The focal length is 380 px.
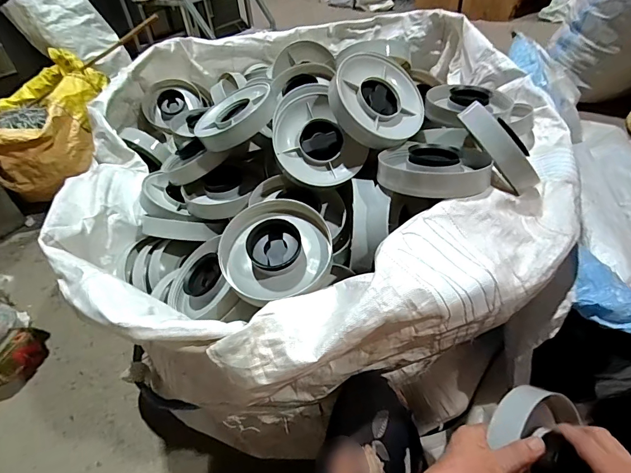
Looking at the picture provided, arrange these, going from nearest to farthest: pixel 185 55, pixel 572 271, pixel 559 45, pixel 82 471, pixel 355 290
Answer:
pixel 355 290
pixel 572 271
pixel 82 471
pixel 185 55
pixel 559 45

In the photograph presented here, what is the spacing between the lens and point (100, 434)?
92.5cm

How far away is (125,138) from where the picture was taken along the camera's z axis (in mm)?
839

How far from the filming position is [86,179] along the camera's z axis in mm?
808

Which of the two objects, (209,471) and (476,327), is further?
(209,471)

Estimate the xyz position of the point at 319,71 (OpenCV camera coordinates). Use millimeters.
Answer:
(7, -333, 761)

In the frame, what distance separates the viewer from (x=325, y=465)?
18.63 inches

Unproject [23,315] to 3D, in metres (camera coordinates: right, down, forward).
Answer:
(-0.819, 0.223, 1.058)

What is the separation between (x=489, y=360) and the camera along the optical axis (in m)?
0.695

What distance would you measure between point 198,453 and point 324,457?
0.537 m

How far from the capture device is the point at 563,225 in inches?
21.73

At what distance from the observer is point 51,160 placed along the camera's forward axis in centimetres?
149.6

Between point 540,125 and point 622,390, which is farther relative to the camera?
point 540,125

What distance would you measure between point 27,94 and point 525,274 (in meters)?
2.179

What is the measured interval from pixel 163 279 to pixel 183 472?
1.668 feet

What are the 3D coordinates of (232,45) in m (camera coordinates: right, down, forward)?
(-0.277, -0.639, 1.261)

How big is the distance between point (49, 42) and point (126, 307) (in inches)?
99.01

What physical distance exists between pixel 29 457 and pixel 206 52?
1.222 metres

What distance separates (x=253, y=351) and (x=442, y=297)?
22.3cm

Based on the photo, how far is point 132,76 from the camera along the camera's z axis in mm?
998

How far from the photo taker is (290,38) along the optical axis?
4.447 ft

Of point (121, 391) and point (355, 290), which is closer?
point (355, 290)

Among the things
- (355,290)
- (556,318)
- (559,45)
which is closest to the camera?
(355,290)
